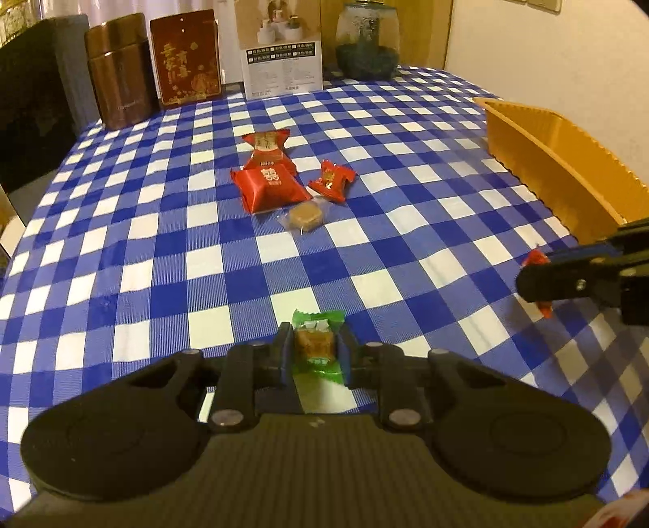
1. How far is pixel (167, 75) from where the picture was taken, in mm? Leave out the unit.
390
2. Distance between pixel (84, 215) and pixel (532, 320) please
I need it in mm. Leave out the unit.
414
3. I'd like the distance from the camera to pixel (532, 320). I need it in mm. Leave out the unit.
170
